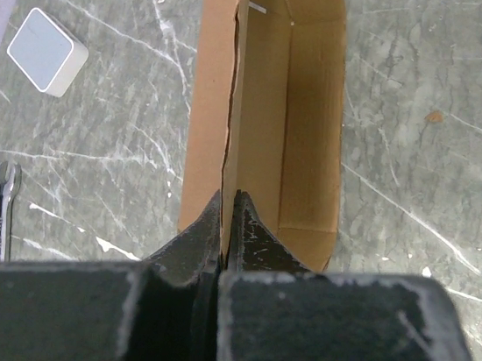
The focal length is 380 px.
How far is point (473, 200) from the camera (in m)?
0.26
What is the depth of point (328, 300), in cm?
3.2
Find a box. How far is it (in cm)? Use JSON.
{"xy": [48, 54], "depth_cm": 43.3}
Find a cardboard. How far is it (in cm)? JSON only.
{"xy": [265, 116], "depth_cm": 29.8}
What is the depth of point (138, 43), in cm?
40.7
